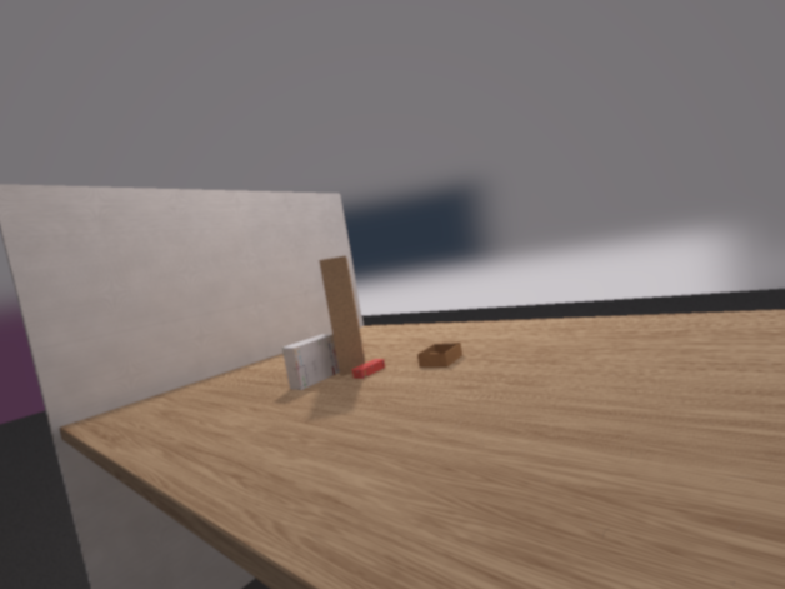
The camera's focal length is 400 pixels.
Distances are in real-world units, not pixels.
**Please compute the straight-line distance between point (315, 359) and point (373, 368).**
~12.3 centimeters

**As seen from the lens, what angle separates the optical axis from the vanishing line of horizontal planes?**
~4 deg

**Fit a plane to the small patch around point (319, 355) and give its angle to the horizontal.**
~90 deg

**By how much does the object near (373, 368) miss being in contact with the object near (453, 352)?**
~8.4 centimeters

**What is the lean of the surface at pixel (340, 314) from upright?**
~0 deg

